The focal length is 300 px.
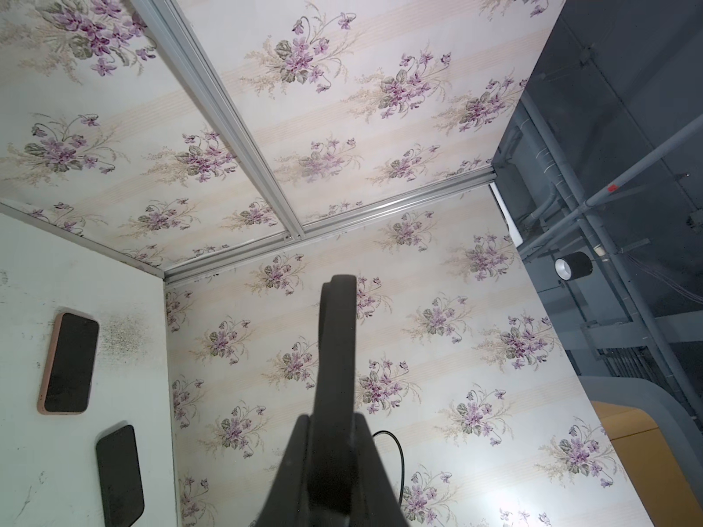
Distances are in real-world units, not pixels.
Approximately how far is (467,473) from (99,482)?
718 mm

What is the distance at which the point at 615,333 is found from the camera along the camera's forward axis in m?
2.398

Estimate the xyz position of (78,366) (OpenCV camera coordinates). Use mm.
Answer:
(-460, 162, 467)

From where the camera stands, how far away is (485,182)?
2.835 ft

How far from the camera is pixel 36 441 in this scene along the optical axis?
0.388 meters

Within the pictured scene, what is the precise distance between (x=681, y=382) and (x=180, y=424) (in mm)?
2695

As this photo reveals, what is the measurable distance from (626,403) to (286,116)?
8.642 feet

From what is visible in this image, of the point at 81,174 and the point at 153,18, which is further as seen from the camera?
the point at 81,174

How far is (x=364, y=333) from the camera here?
0.786m

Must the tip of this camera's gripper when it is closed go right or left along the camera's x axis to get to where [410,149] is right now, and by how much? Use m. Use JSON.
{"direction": "right", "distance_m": 0.141}

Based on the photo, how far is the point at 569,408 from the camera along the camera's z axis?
0.714m

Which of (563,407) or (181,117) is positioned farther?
(563,407)

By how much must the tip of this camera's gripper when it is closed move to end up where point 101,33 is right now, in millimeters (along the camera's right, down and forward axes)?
(-290, -305, 231)

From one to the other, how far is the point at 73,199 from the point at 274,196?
0.359m

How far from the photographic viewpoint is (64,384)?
43.8cm

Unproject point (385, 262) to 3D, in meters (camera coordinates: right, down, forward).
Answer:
(0.091, -0.002, 0.834)

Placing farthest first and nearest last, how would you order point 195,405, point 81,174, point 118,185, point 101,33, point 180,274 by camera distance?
point 180,274 → point 195,405 → point 118,185 → point 81,174 → point 101,33

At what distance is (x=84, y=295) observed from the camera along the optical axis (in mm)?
521

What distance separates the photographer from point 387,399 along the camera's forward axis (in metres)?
0.739

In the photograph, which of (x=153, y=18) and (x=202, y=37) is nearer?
(x=153, y=18)

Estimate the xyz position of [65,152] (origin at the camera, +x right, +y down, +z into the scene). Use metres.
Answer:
(-0.443, -0.161, 0.424)

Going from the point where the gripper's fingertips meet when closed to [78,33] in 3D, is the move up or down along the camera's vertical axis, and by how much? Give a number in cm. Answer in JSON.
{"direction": "up", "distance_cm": 30.0}

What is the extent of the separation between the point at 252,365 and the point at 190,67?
65.0 centimetres

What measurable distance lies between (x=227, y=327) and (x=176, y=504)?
1.225 ft

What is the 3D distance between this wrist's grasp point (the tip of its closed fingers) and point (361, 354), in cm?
69.8

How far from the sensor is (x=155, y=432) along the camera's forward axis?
0.606 m

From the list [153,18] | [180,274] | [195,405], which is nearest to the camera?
[153,18]
